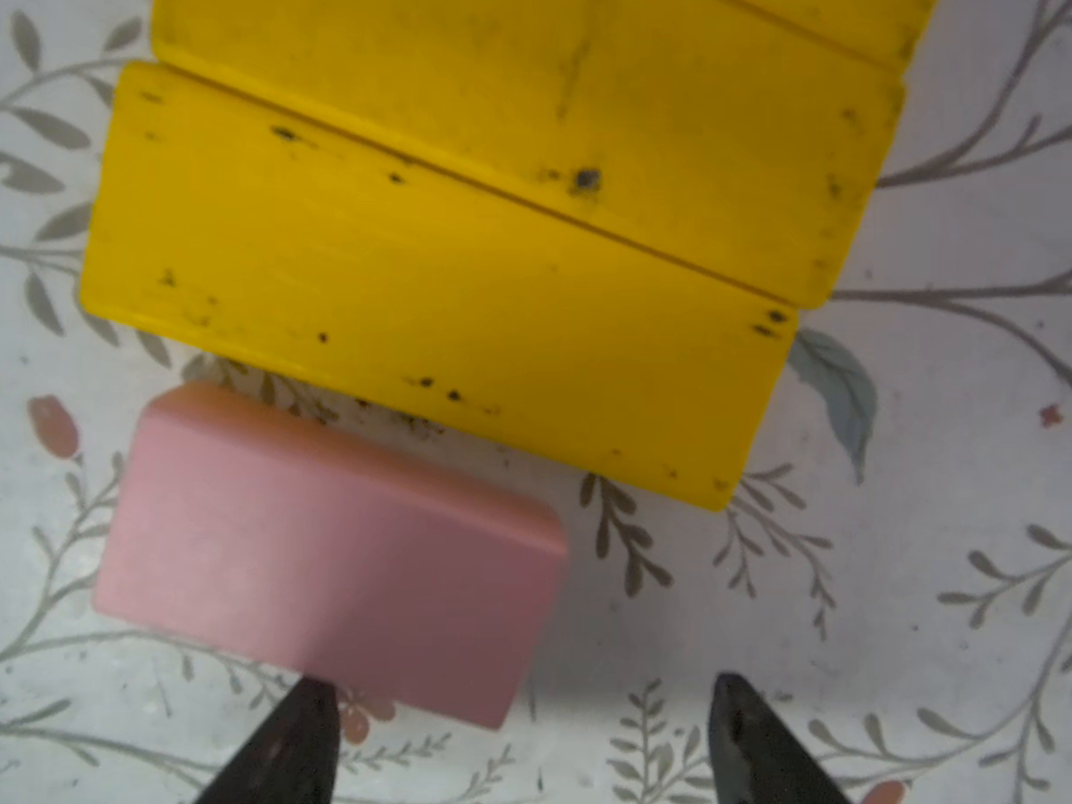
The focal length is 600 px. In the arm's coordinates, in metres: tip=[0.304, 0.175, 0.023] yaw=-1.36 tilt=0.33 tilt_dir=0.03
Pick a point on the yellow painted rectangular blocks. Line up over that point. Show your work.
Yellow painted rectangular blocks: pixel (464, 265)
Where the gripper would land: (525, 674)
Offset right in the image ≈ -0.010 m
Offset up in the image ≈ 0.064 m
Image right, in the arm's axes = (cos(yaw), sin(yaw)) = (cos(-1.36), sin(-1.36)) = (0.209, -0.978)
Image up, in the arm's axes = (-sin(yaw), cos(yaw)) = (0.978, 0.209)
Move = offset right × image right + offset up × image up = -0.010 × (0.209, -0.978) + 0.064 × (0.978, 0.209) = (0.061, 0.023) m
Goal = tip + move = (0.304, 0.175) + (0.061, 0.023) = (0.365, 0.198) m
Length of the move = √(0.061² + 0.023²) = 0.065 m
Lined up before moving (within 0.02 m)? 0.065 ≥ 0.02, so no
